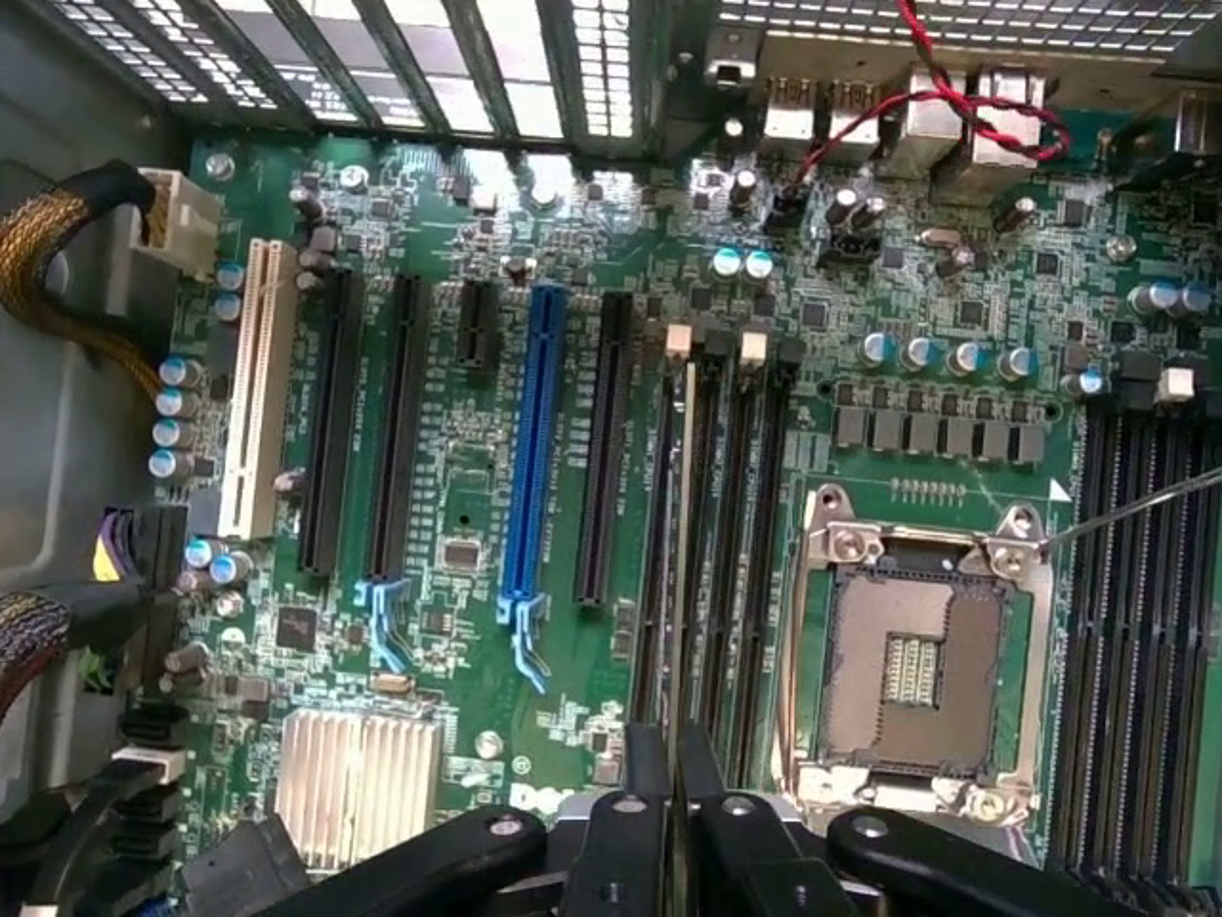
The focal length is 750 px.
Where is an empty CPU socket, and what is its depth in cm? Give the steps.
Position in the image: (913, 650)
Opposite edges: (902, 773), (922, 573)
Apparent span = sqrt((922 - 902)^2 + (773 - 573)^2) = 201 px
Real span: about 5.8 cm
Distance from the camera = focal length * real span / apparent span = 750 * 5.8 / 201 = 21.6 cm
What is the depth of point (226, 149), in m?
0.23
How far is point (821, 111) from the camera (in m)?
0.21
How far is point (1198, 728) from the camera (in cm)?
21.3
